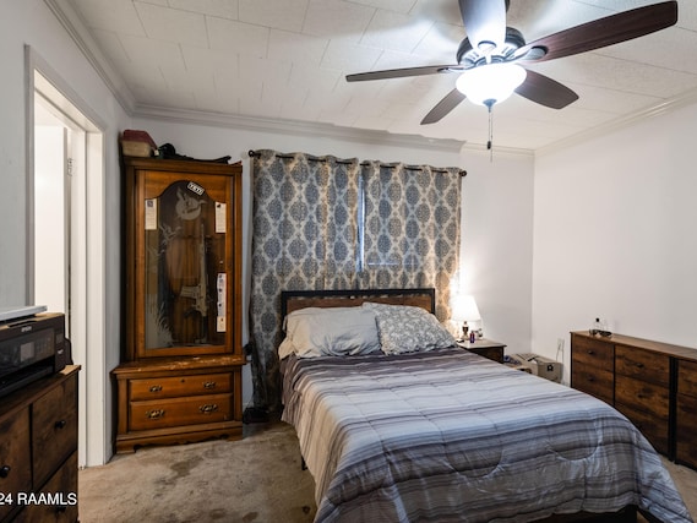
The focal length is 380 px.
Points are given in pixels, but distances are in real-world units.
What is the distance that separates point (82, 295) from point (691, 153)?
4394mm

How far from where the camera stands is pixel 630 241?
321 cm

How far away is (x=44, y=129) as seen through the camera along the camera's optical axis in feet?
8.20

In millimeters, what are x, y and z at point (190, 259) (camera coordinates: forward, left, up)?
(3071, 1250, 19)

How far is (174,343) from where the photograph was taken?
9.91 feet

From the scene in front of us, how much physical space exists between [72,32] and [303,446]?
2473 millimetres

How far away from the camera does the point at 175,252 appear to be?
304 cm

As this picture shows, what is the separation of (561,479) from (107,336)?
109 inches

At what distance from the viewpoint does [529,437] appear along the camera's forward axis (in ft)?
5.40

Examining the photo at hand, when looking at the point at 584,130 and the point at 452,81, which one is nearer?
the point at 452,81

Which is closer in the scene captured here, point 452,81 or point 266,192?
point 452,81

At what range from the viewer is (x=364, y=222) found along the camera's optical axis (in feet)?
12.2

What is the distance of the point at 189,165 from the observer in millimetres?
2962

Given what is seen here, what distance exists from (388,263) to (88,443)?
8.85ft

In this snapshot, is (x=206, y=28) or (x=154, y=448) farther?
(x=154, y=448)

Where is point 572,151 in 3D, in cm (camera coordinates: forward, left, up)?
(379, -227, 112)

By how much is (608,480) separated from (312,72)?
2.79 meters

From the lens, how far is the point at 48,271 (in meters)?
2.52

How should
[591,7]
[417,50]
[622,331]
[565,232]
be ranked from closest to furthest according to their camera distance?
[591,7] < [417,50] < [622,331] < [565,232]

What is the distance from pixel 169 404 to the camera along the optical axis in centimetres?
281

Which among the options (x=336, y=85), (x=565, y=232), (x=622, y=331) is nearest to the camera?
(x=336, y=85)

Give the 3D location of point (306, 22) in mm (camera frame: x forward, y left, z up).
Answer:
(1998, 214, 1246)

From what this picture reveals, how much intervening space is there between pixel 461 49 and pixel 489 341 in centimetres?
276
